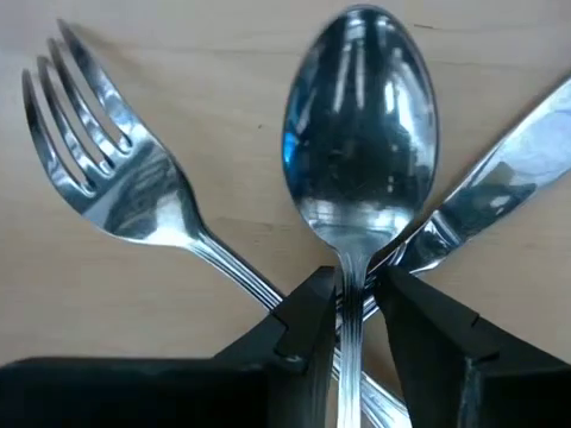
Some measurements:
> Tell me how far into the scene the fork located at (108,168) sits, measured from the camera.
104mm, roughly.
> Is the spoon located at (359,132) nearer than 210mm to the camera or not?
Yes.
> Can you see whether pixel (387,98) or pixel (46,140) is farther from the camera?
Pixel (46,140) is the more distant one.
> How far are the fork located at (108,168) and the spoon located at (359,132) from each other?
Straight line: 66mm.
